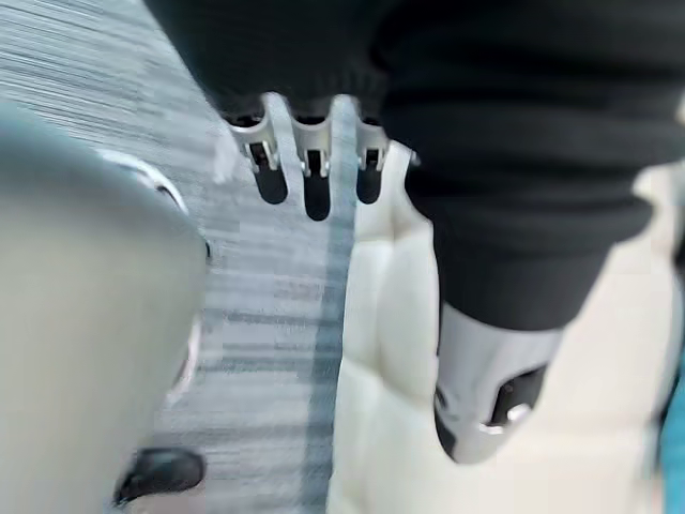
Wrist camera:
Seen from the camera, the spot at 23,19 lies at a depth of 49.7 cm.
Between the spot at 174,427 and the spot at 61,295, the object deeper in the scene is the spot at 174,427.
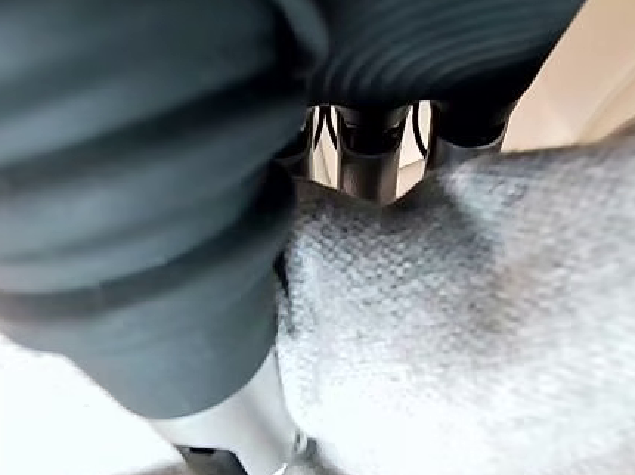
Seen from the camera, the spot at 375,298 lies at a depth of 8.1 cm.
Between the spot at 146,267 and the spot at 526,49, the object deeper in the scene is the spot at 526,49.
